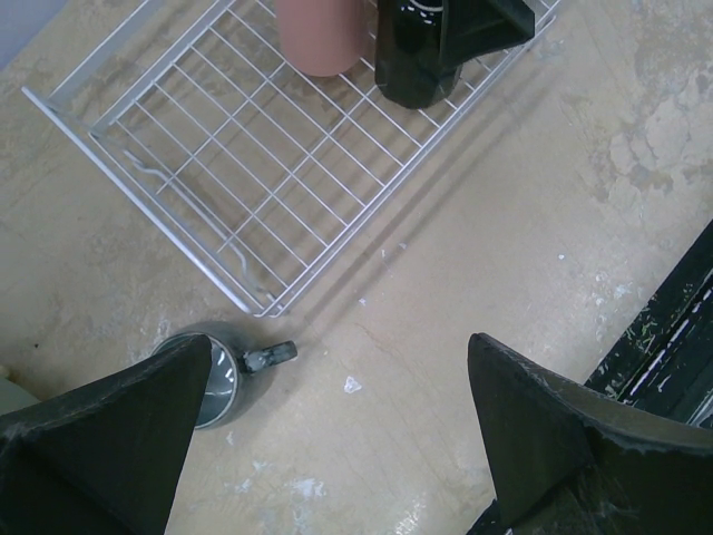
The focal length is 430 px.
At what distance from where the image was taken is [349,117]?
1.523 feet

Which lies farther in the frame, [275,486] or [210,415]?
[275,486]

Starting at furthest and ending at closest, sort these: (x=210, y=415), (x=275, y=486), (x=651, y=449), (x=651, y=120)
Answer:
(x=651, y=120)
(x=275, y=486)
(x=210, y=415)
(x=651, y=449)

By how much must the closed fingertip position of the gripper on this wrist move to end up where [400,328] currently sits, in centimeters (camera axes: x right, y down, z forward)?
(4.8, 3.3, 29.7)

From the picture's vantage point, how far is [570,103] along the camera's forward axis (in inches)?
18.37

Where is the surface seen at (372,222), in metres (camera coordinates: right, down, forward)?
(0.011, -0.051, 0.457)

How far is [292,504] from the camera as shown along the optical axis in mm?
430

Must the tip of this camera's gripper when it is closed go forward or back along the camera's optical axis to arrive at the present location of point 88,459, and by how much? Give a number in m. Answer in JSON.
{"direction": "back", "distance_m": 0.067}

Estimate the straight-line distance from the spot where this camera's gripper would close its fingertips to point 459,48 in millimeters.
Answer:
262

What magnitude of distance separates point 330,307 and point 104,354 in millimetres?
241

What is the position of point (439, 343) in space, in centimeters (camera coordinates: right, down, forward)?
(7.9, 7.4, 44.3)

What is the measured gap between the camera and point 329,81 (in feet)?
1.547

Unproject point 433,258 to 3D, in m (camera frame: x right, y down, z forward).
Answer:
(0.075, -0.014, 0.452)

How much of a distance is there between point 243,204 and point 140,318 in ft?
0.524

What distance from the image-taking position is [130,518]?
0.314ft

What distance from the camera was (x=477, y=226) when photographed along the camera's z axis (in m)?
0.455

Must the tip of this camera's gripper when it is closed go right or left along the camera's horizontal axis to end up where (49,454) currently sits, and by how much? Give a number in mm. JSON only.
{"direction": "left", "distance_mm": 44}

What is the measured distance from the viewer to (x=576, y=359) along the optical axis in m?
0.440

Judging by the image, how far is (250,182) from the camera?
46.3 centimetres

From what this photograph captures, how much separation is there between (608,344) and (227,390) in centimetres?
37.5

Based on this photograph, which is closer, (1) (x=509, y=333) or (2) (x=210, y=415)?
(2) (x=210, y=415)

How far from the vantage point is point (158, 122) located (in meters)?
0.470

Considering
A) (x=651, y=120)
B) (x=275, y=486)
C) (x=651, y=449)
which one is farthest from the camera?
(x=651, y=120)

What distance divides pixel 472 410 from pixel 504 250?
167mm

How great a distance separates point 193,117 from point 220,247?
149mm

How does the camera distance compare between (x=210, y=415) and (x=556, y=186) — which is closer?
(x=210, y=415)

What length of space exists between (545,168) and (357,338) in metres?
0.268
